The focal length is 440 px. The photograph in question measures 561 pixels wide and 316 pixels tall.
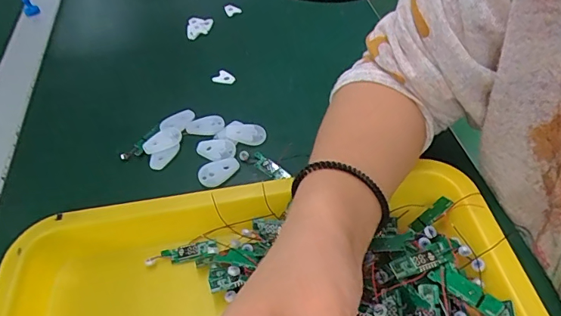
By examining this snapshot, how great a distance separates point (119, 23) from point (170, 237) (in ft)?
1.45

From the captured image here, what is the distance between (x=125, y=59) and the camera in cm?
52.6

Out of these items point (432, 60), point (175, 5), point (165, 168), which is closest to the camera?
point (432, 60)

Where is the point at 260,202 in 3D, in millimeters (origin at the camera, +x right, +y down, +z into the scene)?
(-15, 32, 322)

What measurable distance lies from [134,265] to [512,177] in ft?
0.90

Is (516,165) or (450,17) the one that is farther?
(516,165)

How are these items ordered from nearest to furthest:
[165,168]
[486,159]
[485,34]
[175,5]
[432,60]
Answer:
[485,34]
[432,60]
[486,159]
[165,168]
[175,5]

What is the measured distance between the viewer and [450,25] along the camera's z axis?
26.9cm

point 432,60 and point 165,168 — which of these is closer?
point 432,60

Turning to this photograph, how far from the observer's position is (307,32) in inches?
23.54

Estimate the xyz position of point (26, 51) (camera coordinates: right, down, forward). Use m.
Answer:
(-0.405, -0.171, 0.702)

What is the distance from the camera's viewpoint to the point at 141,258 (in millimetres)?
324

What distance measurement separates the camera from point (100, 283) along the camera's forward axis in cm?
30.9

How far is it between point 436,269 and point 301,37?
0.41 meters

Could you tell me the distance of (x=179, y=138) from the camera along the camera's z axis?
40.4 centimetres

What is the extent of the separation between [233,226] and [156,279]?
0.214ft

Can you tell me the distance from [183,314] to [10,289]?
0.380ft

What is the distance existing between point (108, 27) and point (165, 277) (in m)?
0.48

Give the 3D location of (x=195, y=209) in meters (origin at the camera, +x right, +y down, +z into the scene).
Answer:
(-0.062, 0.037, 0.322)

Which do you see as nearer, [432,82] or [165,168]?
[432,82]

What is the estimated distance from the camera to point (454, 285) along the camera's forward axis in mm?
265

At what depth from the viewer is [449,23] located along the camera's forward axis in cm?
26.9

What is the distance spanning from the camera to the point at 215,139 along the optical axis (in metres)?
0.40
